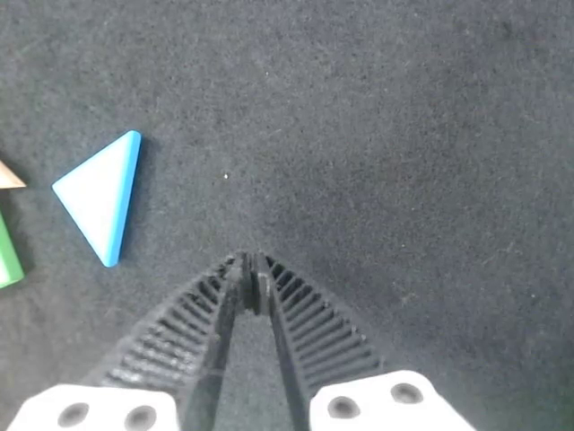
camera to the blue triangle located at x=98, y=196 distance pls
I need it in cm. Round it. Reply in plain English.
The camera is separated from the blue triangle located at x=98, y=196 by 14 centimetres.
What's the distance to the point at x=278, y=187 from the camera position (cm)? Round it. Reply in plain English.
The point at x=278, y=187 has a depth from the camera of 14 centimetres.
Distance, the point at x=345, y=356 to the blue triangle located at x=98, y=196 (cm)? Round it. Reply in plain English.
The point at x=345, y=356 and the blue triangle located at x=98, y=196 sit about 10 centimetres from each other.
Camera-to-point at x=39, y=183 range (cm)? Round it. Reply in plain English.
The point at x=39, y=183 sits 15 centimetres from the camera.
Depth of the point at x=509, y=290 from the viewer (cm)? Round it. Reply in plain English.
As far as I can tell, the point at x=509, y=290 is 14 centimetres from the camera.
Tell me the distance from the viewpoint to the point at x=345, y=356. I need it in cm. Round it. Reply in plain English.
Looking through the camera, the point at x=345, y=356 is about 9 centimetres away.
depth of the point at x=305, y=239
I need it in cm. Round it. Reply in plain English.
Seen from the camera, the point at x=305, y=239 lies at a depth of 14 centimetres.
